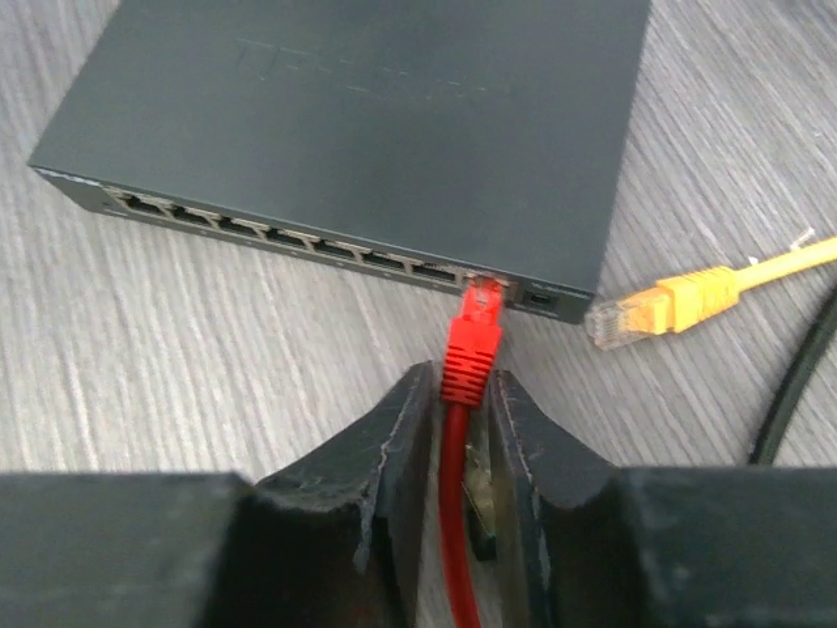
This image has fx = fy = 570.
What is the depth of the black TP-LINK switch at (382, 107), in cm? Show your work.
Real size: about 15.7 cm
Endpoints: (98, 42), (619, 163)
Apparent size = sqrt((619 - 98)^2 + (163 - 42)^2) = 535 px
Distance = focal length * real size / apparent size = 570 * 15.7 / 535 = 16.7 cm
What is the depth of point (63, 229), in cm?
17.5
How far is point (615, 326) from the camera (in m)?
0.159
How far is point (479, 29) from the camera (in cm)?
16.6
